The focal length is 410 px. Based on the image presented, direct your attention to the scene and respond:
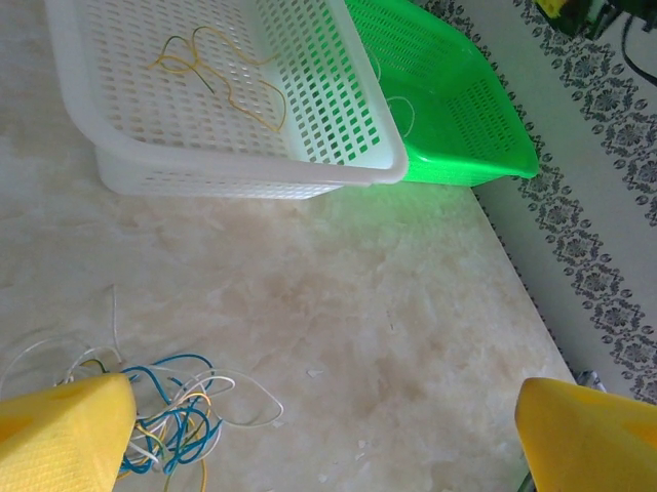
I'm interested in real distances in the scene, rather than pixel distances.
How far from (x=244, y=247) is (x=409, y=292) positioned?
203mm

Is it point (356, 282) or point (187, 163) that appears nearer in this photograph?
point (187, 163)

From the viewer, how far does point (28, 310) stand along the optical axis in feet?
0.776

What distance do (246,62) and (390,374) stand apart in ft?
1.177

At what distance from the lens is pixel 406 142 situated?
38.9 cm

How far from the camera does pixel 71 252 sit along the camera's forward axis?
0.864ft

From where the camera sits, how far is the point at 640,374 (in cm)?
60.7

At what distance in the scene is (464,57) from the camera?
0.653 m

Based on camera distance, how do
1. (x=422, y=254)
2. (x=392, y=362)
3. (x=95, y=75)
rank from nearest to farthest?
(x=95, y=75), (x=392, y=362), (x=422, y=254)

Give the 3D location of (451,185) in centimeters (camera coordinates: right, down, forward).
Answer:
(19.9, -9.9, 61.9)

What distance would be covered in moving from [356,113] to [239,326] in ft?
0.734

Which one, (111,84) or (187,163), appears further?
(111,84)

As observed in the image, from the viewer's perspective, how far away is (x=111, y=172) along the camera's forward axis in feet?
0.870

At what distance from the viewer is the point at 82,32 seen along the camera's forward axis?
1.065 feet

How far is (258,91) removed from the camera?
0.428m

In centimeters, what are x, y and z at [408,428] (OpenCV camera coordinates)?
(8.0, 16.6, 37.2)

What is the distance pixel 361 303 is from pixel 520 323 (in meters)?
0.305

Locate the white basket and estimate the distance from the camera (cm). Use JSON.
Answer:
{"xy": [237, 173], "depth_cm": 24.0}
